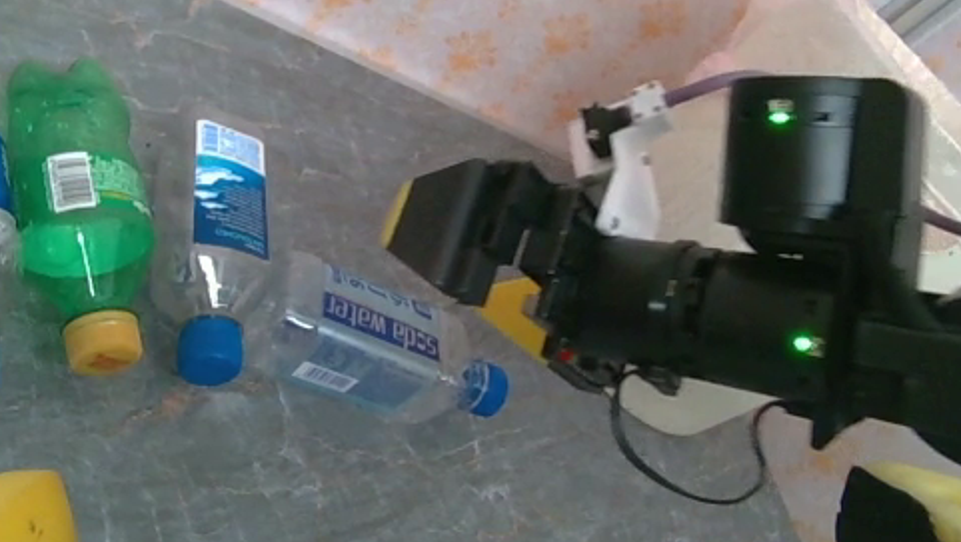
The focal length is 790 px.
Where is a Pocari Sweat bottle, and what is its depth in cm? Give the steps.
Position in the image: (362, 345)
Endpoints: (365, 406), (410, 299)
Apparent span = sqrt((410 - 365)^2 + (406 - 299)^2) = 116 px
True span ≈ 6.3 cm
Distance = focal length * true span / apparent span = 790 * 6.3 / 116 = 42.9 cm
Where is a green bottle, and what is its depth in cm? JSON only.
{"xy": [82, 215], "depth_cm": 34.2}
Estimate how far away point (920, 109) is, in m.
0.28
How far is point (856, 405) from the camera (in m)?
0.27
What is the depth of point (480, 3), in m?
0.70
